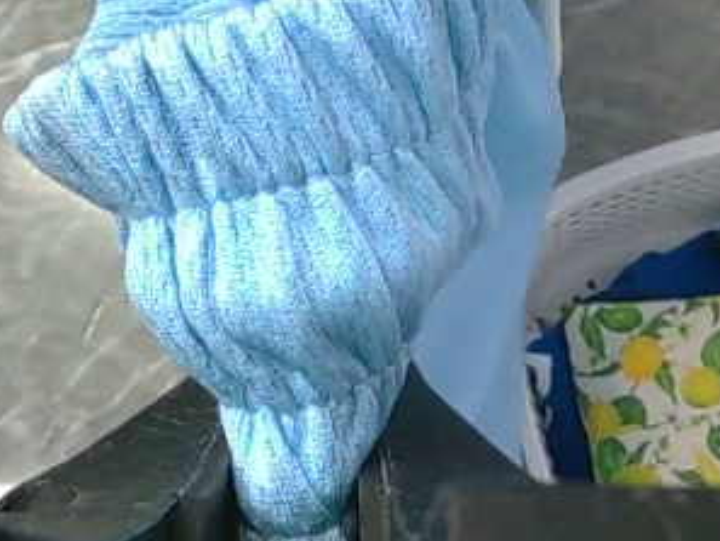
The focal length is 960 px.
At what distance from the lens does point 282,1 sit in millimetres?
77

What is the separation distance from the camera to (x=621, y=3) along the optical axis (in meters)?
0.590

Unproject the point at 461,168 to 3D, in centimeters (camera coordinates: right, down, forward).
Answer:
(1.0, -1.0, 9.0)

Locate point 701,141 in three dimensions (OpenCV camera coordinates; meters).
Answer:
(0.174, -0.066, 0.482)

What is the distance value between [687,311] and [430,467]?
0.429m

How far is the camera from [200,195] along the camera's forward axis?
8.1 cm

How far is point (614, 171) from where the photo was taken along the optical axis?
18.99 inches

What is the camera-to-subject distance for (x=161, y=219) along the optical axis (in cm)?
8.3

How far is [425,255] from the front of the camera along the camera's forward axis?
0.085 metres

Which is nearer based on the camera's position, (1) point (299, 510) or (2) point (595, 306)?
(1) point (299, 510)

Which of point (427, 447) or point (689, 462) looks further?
point (689, 462)

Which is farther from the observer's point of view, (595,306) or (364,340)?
(595,306)

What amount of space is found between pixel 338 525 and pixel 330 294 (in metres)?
0.024

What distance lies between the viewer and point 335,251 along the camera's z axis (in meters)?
0.080

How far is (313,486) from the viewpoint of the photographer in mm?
87

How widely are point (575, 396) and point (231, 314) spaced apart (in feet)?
1.429

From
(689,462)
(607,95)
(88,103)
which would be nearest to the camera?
(88,103)

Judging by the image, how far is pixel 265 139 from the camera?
7.9 cm

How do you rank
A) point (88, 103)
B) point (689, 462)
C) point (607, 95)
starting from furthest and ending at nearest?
point (607, 95), point (689, 462), point (88, 103)

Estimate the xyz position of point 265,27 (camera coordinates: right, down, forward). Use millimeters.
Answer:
(-8, -20, 77)

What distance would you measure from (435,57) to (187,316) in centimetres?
3.1
